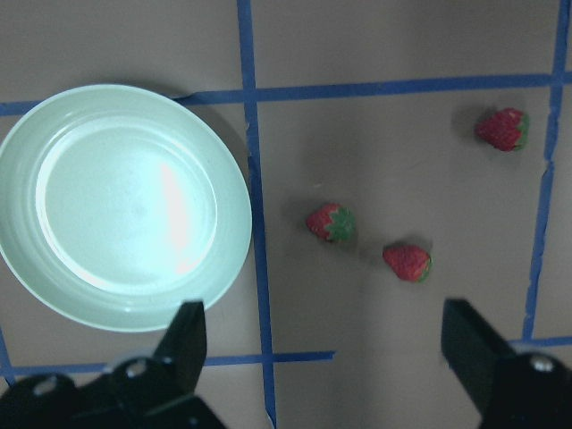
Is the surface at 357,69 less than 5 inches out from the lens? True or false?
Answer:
False.
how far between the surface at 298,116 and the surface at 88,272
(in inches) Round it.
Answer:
That's roughly 8 inches.
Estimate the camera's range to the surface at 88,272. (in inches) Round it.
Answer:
Around 14 inches.
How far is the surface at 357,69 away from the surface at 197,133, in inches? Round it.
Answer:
~5 inches
